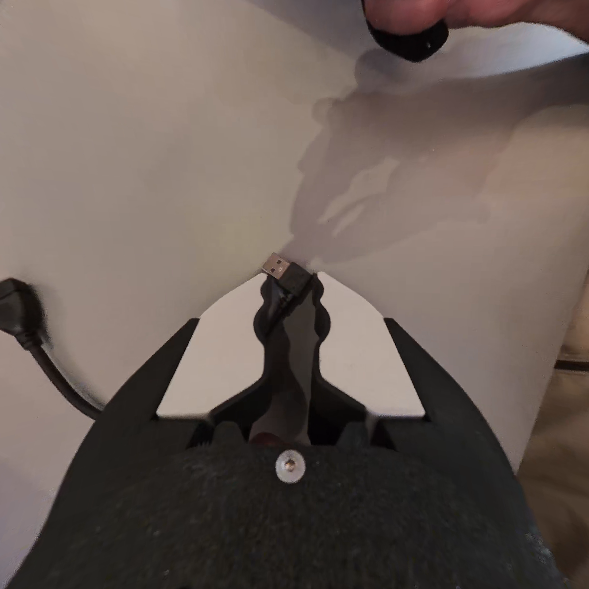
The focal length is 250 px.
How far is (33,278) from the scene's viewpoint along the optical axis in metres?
0.147

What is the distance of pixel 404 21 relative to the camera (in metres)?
0.119

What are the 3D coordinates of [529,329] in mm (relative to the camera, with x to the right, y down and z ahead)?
(135, 20, 142)

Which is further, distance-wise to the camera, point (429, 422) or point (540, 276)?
point (540, 276)

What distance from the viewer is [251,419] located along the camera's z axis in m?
0.073

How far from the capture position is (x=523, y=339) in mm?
141

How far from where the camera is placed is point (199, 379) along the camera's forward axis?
0.071 m

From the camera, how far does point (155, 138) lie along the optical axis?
0.163m

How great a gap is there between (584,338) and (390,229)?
14.0cm

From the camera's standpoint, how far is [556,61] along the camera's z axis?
174 mm

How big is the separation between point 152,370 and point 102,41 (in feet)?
0.805

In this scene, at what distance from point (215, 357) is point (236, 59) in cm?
20.9

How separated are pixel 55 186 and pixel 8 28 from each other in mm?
134

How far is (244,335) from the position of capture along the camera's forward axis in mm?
86

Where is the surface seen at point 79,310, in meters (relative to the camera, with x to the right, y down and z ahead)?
(-0.125, 0.009, 0.144)

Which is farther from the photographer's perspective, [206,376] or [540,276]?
[540,276]

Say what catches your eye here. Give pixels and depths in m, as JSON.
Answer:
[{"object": "grey table", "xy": [133, 153], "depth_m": 0.161}, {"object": "black connector", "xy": [13, 306], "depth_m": 0.132}]

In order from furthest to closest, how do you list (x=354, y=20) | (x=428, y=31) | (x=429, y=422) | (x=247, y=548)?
(x=354, y=20) → (x=428, y=31) → (x=429, y=422) → (x=247, y=548)
